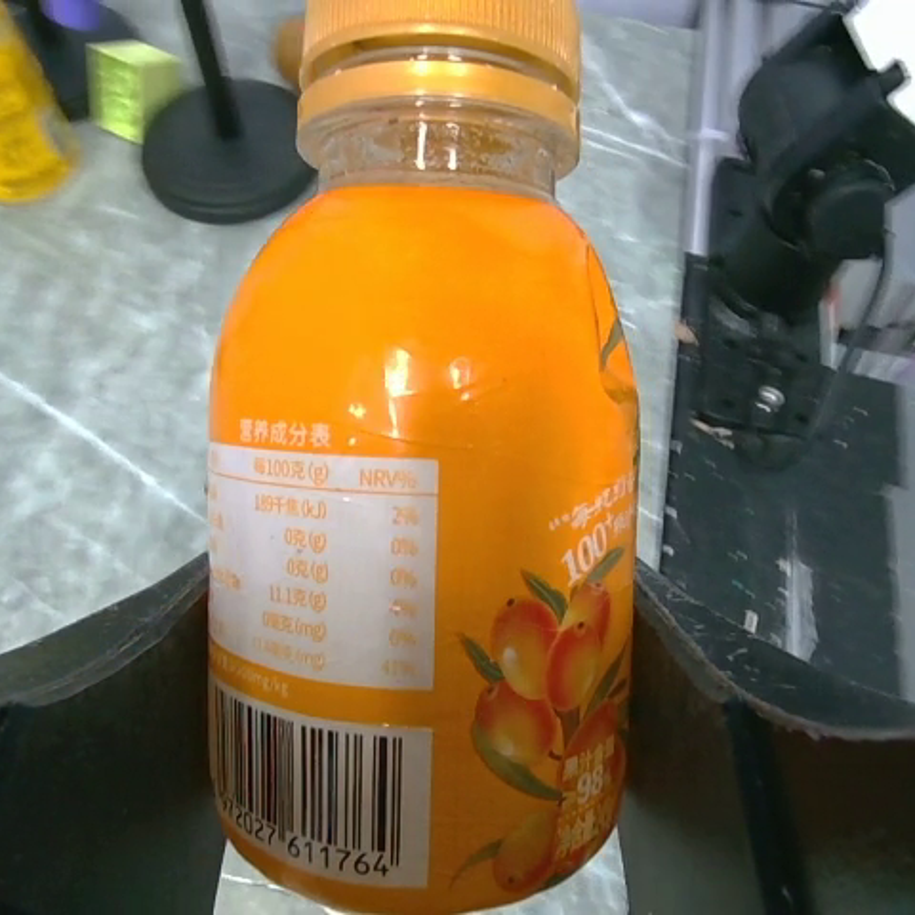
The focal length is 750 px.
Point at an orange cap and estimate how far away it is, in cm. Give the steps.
Location: (530, 37)
Endpoints: (303, 53), (581, 69)
Size in the image = √((581 − 303)² + (69 − 53)²) = 278 px
Physical size ≈ 3.7 cm
Depth = focal length × physical size ÷ size in the image = 750 × 3.7 ÷ 278 = 10.0 cm
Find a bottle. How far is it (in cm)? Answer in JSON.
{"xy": [424, 456], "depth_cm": 8.2}
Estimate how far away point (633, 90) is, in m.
0.52
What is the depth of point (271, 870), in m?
0.09
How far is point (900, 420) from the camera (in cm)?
40.7
